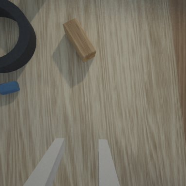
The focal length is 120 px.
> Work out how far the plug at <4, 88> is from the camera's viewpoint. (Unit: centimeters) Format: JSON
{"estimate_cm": 17.2}
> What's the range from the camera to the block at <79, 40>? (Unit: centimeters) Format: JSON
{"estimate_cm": 17.3}
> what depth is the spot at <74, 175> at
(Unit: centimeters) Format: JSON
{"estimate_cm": 18.4}
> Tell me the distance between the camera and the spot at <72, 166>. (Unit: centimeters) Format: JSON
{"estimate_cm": 18.5}
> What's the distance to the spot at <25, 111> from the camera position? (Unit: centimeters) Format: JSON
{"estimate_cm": 18.4}
